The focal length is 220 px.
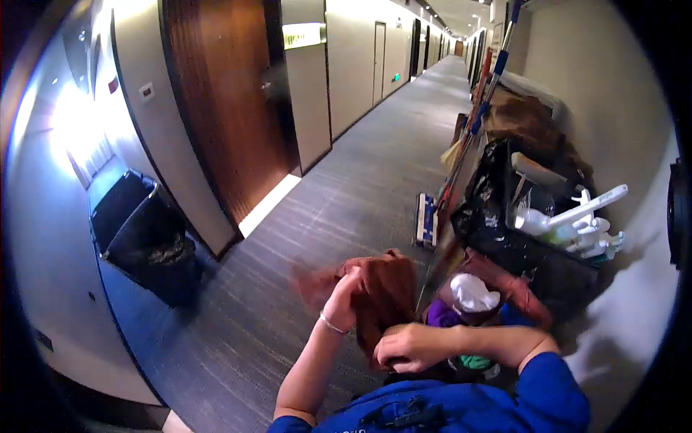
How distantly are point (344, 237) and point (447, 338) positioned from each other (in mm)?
1403

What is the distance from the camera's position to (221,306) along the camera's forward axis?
1.26m

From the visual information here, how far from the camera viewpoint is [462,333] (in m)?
0.27

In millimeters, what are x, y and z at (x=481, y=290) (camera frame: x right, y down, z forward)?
(352, 201, 481)

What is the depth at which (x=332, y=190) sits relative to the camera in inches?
78.20

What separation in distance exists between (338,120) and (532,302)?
95.96 inches

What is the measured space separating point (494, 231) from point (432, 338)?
11.21 inches

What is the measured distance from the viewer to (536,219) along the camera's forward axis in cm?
34.4

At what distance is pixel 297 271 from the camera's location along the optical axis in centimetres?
144.7

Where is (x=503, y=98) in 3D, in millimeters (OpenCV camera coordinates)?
(580, -431, 593)

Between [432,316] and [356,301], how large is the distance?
1.438 ft

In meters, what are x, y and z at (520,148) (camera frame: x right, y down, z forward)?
(0.453, -0.173, 0.433)

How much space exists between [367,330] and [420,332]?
92 millimetres

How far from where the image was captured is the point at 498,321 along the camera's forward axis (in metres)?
0.45

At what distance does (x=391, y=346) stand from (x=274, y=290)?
4.121 feet

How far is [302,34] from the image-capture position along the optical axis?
136.4cm

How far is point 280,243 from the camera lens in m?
1.60

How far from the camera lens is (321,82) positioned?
185.9cm
